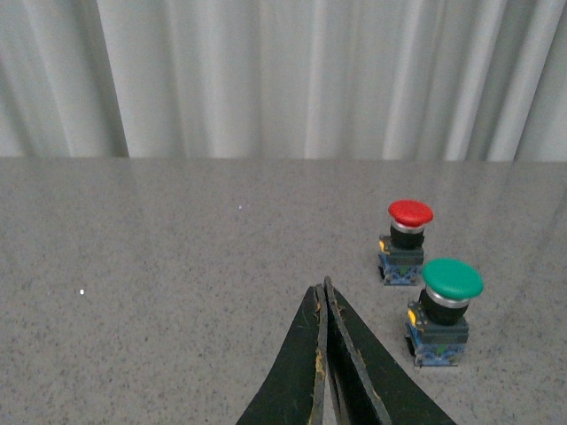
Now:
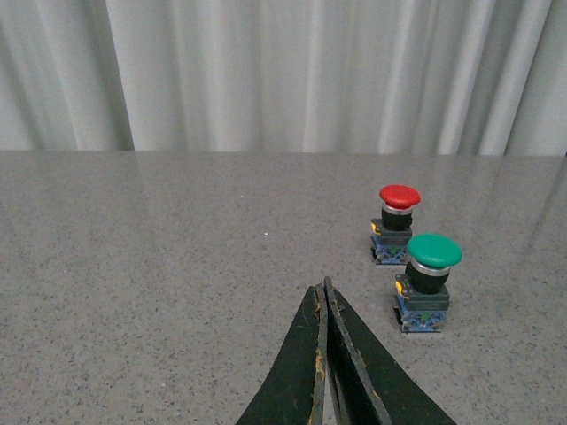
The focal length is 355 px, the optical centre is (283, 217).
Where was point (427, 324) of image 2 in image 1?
[443, 357]
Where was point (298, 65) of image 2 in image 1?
[299, 69]
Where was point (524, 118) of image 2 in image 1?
[535, 122]
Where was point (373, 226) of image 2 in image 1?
[381, 244]
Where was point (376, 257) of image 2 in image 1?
[385, 277]
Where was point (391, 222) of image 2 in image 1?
[401, 241]
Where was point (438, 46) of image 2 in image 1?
[446, 48]
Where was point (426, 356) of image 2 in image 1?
[443, 395]
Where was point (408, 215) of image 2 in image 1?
[420, 234]
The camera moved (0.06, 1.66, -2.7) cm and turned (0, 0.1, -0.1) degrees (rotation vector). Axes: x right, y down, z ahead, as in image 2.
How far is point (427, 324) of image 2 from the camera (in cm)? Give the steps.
In image 1: (443, 357)
Lens distortion: small
Corrected for the turn = (443, 357) rotated by (0, -0.1, 0.1) degrees = (442, 357)
Parallax in y = 357 - 324 = 33 px
Pixels from centre = 357 - 217 = 140 px
Depth = (focal length · move down - pixels from centre · move ahead) / parallax = (355 · 1.66 - 140 · (-2.7)) / 33 = (589.3 - (-378)) / 33 = 967.3 / 33 = 29.3 cm
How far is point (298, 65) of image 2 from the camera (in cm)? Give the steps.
In image 1: (299, 69)
Lens distortion: small
Corrected for the turn = (299, 69) rotated by (0, -0.1, 0.1) degrees = (299, 69)
Parallax in y = 69 - 65 = 4 px, too small to triangulate
Depth ≈ 61.1 cm
